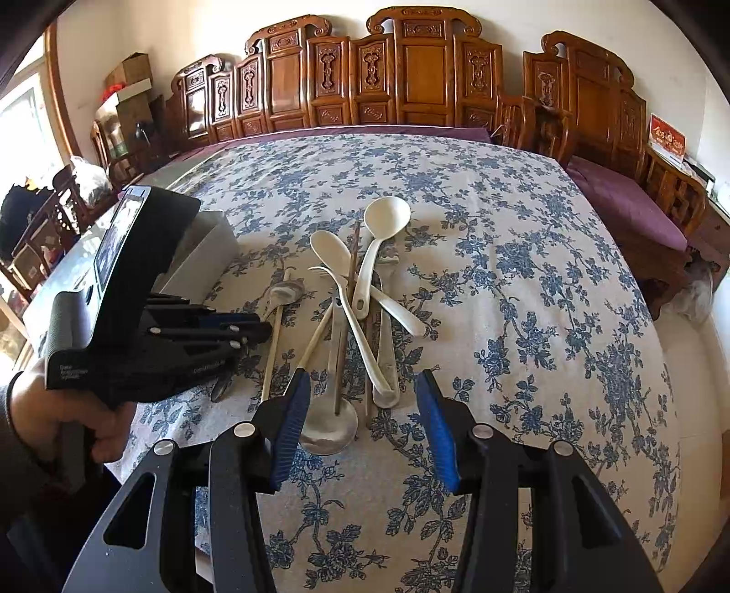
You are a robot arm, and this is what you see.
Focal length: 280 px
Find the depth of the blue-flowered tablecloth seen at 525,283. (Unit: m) about 0.254 m
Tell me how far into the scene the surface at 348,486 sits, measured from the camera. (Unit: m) about 0.156 m
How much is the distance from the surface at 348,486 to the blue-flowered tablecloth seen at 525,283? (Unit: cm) about 24.6 cm
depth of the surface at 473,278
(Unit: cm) about 26.5 cm
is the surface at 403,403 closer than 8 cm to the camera no
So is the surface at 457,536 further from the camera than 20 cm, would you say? no
